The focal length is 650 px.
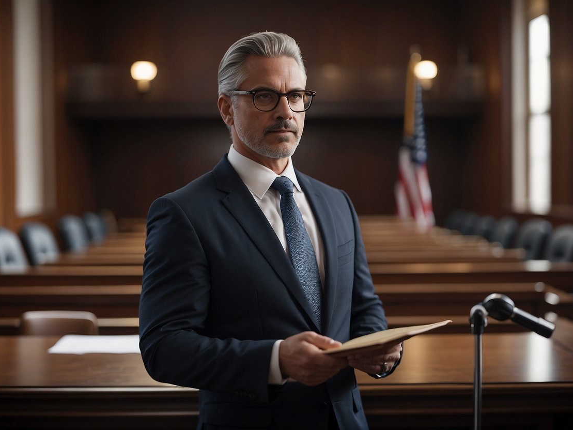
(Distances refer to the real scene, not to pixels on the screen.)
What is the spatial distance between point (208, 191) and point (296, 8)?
37.6 feet

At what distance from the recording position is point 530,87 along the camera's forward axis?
31.4 feet

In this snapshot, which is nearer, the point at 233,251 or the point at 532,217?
the point at 233,251

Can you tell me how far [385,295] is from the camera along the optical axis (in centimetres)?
353

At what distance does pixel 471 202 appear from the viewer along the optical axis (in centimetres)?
1156

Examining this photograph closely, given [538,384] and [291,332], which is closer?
[291,332]

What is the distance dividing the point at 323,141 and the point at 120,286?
8.35 m

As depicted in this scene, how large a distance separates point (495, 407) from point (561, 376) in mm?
221

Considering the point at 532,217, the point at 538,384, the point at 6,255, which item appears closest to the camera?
the point at 538,384

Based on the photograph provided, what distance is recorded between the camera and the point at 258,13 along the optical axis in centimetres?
1223

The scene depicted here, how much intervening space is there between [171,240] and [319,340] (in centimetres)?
38

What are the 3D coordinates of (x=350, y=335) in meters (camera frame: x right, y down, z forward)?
(0.16, 0.30, 1.61)

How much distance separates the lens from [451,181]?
12.2 metres

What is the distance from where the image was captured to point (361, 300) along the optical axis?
1.62 meters

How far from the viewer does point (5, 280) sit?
411 cm

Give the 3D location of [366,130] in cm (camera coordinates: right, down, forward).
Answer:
(147, -156, 1205)

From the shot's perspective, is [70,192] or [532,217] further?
[70,192]

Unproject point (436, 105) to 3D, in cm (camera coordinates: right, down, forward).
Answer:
(246, -180, 1073)

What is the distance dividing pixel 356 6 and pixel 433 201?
12.9ft

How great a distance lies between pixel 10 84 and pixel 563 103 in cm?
704

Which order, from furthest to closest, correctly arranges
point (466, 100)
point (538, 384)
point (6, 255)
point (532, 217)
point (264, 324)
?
point (466, 100), point (532, 217), point (6, 255), point (538, 384), point (264, 324)

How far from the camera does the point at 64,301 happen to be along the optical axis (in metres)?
3.66

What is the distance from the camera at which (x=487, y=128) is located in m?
10.6
